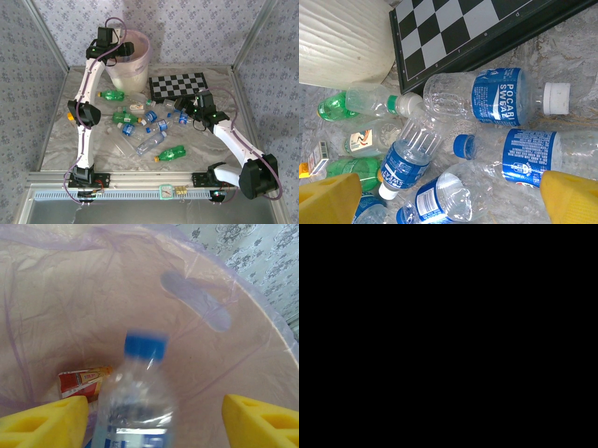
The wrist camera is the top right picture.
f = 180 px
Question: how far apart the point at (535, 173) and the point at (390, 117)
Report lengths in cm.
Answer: 24.5 cm.

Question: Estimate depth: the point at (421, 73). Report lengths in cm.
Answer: 27.6 cm.

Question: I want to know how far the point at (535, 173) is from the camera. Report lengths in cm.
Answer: 15.4 cm.

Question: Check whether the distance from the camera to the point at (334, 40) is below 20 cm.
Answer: No.

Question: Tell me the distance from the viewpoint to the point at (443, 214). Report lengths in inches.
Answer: 8.0 in.

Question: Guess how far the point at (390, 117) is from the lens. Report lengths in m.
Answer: 0.319 m.

